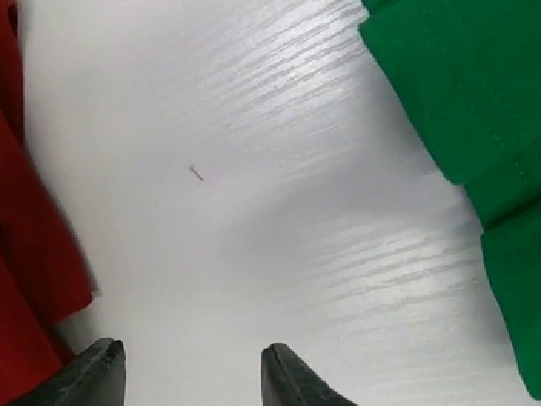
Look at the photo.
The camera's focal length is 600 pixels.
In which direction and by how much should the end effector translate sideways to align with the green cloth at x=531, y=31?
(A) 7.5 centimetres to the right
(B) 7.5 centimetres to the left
A
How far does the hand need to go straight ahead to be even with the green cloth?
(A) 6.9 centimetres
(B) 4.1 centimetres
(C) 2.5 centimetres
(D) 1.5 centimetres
B
